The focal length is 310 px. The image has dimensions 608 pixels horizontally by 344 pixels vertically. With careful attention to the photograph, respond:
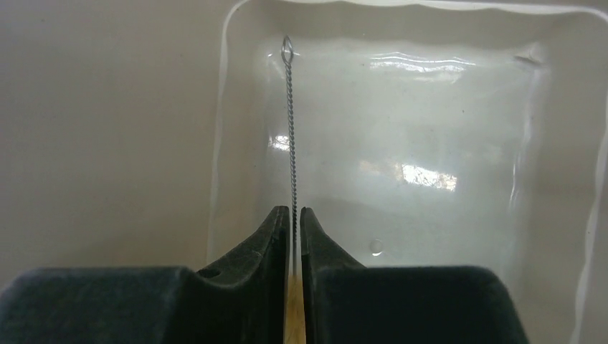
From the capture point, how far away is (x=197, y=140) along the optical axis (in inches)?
5.34

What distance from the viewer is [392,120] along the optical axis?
0.602 feet

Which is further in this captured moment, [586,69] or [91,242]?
[586,69]

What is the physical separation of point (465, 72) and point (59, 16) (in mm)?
184

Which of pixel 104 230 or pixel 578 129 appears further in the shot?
pixel 578 129

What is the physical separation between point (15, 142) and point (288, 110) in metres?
0.135

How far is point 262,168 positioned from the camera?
19.0cm

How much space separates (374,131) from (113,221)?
0.460 feet

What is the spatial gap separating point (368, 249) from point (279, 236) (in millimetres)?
101

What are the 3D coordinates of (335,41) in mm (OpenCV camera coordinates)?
(17, -75, 177)

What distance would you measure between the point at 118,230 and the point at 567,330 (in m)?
0.203

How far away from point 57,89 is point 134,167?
0.105 ft

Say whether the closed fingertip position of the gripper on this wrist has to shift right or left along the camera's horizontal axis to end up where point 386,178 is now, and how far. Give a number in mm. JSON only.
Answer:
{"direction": "right", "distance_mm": 53}

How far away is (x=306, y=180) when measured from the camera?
19.0cm

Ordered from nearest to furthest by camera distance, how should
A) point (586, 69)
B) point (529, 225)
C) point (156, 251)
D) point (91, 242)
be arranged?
point (91, 242), point (156, 251), point (586, 69), point (529, 225)

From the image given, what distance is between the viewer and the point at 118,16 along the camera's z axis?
9.1cm

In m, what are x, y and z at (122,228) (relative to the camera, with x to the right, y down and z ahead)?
(-0.059, 0.017, 0.099)

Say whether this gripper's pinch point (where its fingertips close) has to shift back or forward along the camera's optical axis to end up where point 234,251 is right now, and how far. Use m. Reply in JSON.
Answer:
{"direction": "back", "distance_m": 0.058}

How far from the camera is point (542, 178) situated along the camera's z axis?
17.0 cm

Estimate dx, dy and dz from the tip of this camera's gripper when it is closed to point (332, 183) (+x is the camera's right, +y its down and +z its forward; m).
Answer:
(0.021, -0.013, 0.040)

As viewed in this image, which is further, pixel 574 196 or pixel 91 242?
pixel 574 196

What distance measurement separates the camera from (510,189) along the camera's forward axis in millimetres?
179

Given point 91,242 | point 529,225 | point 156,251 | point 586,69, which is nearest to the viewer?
point 91,242

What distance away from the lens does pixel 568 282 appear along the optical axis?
151mm

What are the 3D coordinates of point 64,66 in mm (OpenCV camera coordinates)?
(-61, -27, 77)

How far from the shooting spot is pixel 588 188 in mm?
145

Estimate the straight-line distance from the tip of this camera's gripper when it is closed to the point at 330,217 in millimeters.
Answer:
46
